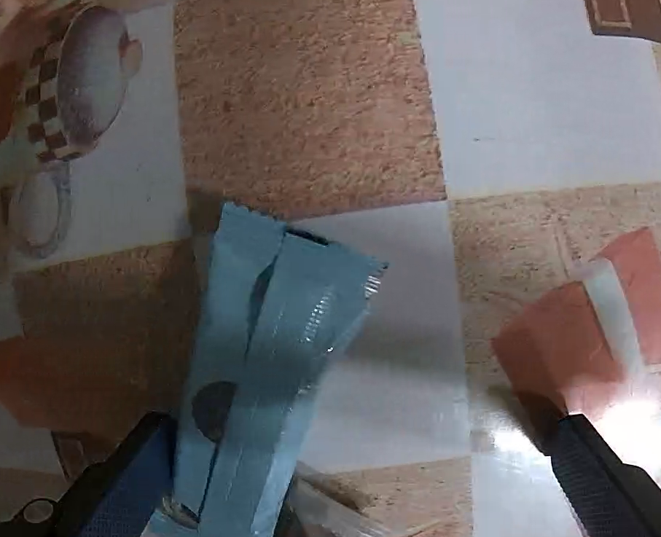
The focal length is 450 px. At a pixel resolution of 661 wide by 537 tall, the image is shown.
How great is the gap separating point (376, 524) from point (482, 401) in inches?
1.99

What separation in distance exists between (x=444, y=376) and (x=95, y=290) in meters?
0.103

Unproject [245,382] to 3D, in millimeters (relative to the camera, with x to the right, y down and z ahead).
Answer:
(-21, 27, 105)

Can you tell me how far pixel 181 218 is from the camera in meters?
0.116

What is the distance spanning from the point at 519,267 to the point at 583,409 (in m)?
0.047

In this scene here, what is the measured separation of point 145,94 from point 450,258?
3.74 inches

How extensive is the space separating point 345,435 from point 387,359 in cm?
2.5

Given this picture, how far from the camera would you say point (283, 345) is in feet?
0.340

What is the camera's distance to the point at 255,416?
10.6 centimetres

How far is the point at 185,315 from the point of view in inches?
4.66

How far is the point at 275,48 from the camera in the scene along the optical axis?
0.356ft

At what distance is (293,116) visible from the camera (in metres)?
0.110

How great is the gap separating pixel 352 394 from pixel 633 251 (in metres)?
0.086

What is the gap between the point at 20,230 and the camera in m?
0.123

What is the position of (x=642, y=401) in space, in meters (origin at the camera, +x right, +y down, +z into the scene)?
(0.092, 0.039, 0.107)

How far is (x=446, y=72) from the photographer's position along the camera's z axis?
0.104m

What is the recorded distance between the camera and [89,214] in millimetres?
120

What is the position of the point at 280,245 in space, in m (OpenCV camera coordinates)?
(-0.011, -0.005, 0.102)
